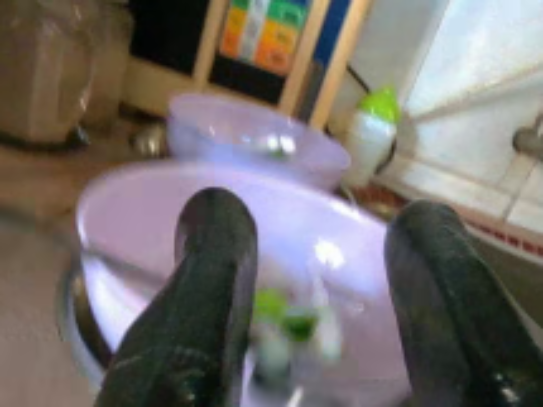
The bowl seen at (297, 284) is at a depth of 22.5cm.
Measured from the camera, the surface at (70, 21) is 29.9cm away.
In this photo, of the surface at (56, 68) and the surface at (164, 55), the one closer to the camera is the surface at (56, 68).
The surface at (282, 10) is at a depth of 39.6cm.
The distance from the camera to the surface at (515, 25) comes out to 52.6cm.
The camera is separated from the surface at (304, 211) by 24.2cm.
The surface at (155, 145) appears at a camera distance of 33.1cm.
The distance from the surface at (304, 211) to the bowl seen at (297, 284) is 4.0cm.
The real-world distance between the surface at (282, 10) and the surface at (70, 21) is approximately 17.6cm.
